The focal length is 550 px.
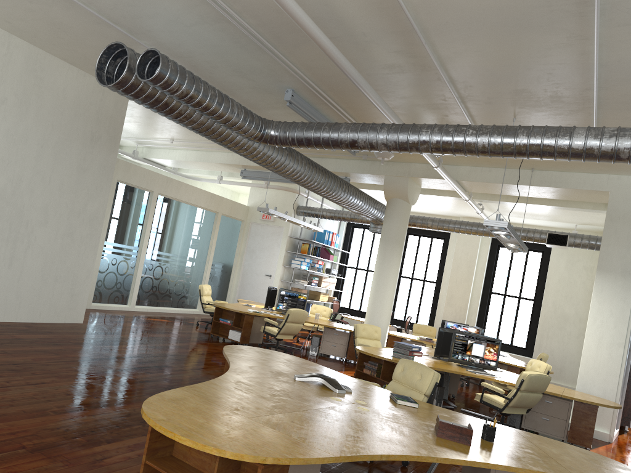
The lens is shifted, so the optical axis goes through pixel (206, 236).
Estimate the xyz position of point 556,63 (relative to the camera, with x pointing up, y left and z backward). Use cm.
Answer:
(184, -373, -581)

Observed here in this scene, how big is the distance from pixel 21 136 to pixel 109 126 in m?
1.90

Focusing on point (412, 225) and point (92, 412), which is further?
point (412, 225)

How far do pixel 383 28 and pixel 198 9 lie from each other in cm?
206

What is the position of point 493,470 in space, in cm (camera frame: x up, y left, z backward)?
(-170, -209, -397)

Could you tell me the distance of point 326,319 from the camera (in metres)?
14.0

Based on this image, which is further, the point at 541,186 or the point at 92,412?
the point at 541,186

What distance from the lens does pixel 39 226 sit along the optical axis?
363 inches

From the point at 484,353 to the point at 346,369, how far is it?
2896 millimetres

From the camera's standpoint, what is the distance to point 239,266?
17223 millimetres

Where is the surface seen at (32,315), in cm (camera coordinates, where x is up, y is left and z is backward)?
(-134, 298, -935)

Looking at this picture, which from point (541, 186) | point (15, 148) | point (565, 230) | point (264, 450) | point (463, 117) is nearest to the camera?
point (264, 450)

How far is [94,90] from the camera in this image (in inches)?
384

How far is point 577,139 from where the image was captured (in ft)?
17.7

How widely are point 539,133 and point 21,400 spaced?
5.83 metres

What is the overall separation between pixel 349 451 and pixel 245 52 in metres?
5.46

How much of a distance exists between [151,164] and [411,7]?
11.5 metres

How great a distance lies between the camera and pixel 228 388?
416cm

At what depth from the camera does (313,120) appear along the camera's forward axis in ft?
29.6

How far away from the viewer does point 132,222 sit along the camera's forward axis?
13288mm

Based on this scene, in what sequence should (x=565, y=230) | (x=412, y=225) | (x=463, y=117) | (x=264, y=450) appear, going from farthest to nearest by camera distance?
(x=565, y=230) > (x=412, y=225) > (x=463, y=117) > (x=264, y=450)

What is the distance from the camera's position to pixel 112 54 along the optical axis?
628 centimetres

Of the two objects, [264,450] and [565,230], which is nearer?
[264,450]
